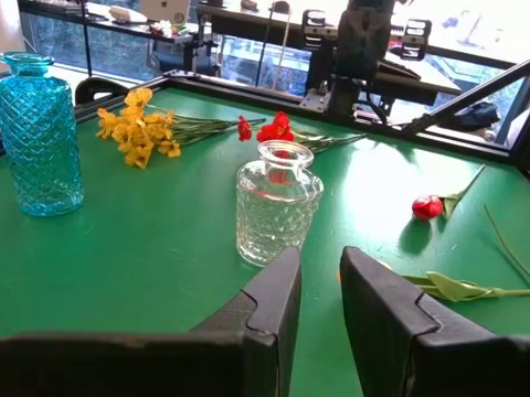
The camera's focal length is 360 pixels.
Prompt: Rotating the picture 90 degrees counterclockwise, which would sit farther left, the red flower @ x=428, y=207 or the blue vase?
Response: the blue vase

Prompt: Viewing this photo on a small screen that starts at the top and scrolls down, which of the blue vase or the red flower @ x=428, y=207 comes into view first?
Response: the blue vase

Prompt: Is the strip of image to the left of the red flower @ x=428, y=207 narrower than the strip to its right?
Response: no

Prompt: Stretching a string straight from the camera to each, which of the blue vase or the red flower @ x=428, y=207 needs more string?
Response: the red flower

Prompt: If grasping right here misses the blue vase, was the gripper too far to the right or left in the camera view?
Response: right

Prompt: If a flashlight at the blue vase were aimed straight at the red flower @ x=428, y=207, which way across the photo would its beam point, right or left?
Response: right

